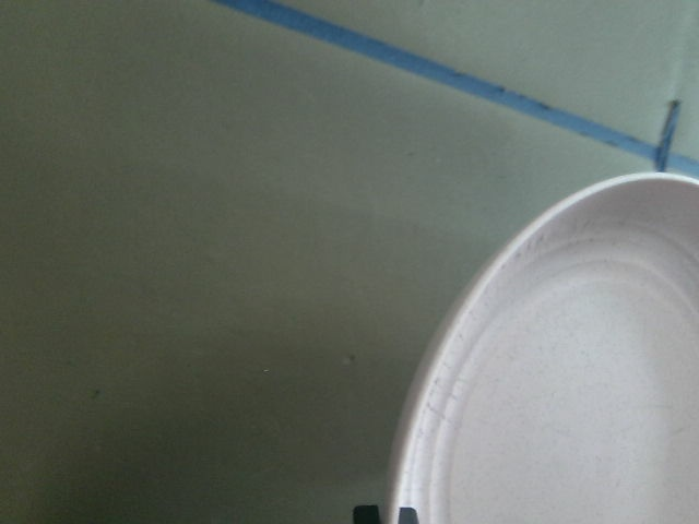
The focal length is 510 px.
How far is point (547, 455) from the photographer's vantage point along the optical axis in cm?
20.3

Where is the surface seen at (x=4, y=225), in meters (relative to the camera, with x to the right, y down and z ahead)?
(-0.151, -0.017, 0.221)

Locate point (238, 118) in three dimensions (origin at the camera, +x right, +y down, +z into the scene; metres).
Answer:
(-0.056, -0.074, 0.257)

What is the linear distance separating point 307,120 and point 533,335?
15.7cm

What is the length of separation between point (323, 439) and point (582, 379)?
0.455 feet

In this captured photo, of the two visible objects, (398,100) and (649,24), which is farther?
(649,24)

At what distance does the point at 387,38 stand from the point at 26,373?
0.25 metres

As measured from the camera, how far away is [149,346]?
245 millimetres

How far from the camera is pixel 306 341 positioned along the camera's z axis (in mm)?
274

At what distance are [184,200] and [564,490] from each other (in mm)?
213

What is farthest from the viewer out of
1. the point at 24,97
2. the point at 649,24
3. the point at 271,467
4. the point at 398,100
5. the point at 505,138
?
the point at 649,24

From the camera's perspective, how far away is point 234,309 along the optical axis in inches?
10.21

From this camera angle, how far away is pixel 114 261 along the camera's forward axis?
0.24 metres

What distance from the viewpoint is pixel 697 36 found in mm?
375

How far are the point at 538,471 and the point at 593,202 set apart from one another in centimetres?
10.7

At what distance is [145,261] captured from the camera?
24.3cm

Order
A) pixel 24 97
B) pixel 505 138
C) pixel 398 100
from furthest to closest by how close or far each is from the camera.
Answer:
pixel 505 138, pixel 398 100, pixel 24 97

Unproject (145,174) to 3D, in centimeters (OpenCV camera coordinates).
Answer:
(-9.7, -4.3, 24.2)

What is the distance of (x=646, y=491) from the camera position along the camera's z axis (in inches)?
8.59

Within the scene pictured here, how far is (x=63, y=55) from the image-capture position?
227 mm

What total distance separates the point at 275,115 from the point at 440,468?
185 millimetres

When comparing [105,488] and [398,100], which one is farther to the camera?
[398,100]
